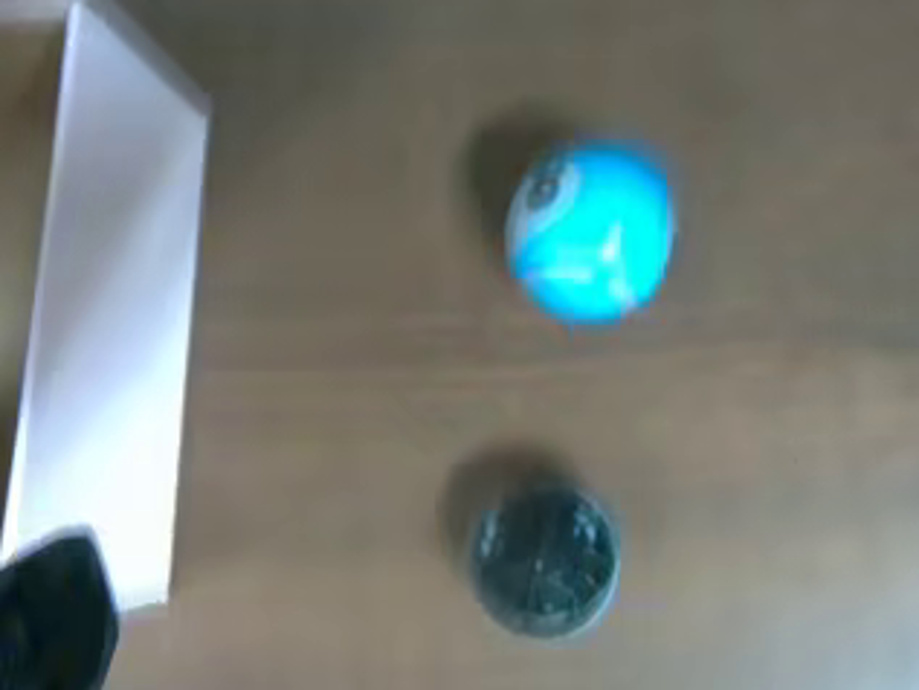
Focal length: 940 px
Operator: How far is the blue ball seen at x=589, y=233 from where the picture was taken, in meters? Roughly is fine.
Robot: 0.31
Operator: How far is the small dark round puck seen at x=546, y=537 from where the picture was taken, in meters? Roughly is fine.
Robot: 0.32
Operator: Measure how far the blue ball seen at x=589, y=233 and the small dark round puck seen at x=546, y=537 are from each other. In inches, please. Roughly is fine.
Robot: 4
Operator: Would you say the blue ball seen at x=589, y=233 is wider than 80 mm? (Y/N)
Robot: N
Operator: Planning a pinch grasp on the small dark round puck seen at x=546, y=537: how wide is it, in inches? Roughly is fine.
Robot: 2
